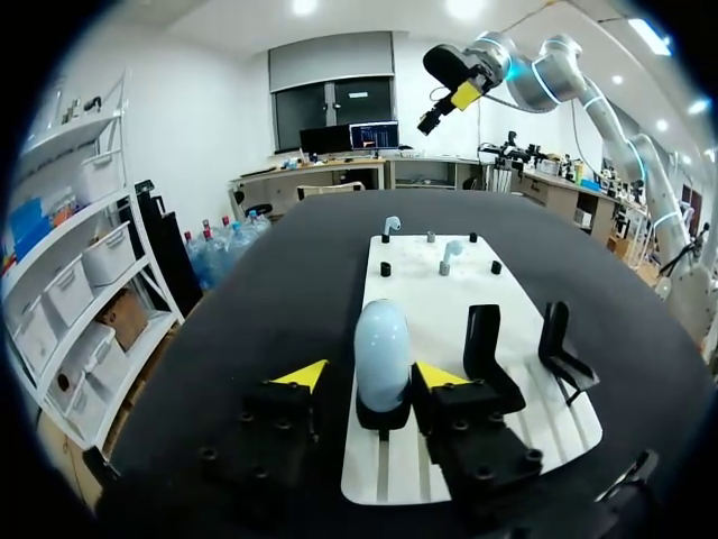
What is the depth value of the pale blue earbud case located at (381, 343)? Report lengths in centimetres. A rough figure will do. Not visible? Then just say "skip". About 9 cm
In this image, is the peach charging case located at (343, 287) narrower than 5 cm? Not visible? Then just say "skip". skip
